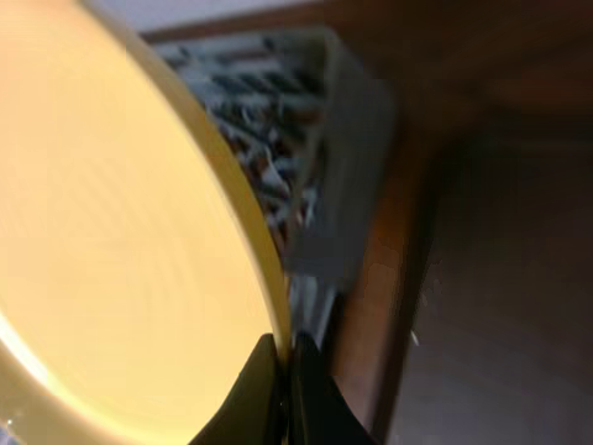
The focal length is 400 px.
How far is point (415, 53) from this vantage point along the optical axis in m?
0.338

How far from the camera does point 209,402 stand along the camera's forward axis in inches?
5.05

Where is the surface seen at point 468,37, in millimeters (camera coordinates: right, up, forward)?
(135, 145, 318)

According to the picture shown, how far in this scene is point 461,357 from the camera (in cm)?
27.6

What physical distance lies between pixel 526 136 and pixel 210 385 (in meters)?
0.267

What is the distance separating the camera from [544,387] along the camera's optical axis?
25.0cm

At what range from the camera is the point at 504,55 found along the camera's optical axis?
30.1cm

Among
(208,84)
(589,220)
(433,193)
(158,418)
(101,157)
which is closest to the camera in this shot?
(101,157)

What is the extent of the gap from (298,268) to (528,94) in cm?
20.4

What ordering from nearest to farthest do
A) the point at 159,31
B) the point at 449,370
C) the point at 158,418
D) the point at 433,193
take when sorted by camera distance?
1. the point at 158,418
2. the point at 449,370
3. the point at 433,193
4. the point at 159,31

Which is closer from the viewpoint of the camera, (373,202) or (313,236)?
(313,236)

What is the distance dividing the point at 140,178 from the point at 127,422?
0.324 feet

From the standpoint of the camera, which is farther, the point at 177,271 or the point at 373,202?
the point at 373,202

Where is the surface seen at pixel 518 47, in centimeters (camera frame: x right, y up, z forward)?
(16.2, 12.8, 29.7)

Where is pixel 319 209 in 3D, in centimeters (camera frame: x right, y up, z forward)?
(1.5, 0.9, 26.7)

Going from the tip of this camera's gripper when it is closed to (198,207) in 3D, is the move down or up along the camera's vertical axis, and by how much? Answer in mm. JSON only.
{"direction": "up", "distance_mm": 38}

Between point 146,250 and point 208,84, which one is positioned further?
point 208,84

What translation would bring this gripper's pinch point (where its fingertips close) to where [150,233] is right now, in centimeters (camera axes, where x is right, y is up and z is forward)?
(-4.0, 3.1, 2.4)

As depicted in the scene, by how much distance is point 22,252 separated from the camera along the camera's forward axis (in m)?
0.145

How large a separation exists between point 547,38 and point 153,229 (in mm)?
308

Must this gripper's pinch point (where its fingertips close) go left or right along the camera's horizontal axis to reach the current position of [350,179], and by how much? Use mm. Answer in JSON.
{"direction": "right", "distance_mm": 42}

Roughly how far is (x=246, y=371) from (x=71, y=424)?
12.1 cm

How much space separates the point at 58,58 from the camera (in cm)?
10.3

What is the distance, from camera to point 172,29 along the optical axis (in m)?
0.524

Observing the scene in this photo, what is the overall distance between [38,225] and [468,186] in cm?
26.9

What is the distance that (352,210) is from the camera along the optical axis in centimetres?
30.1

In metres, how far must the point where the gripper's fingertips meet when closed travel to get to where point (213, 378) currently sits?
0.040
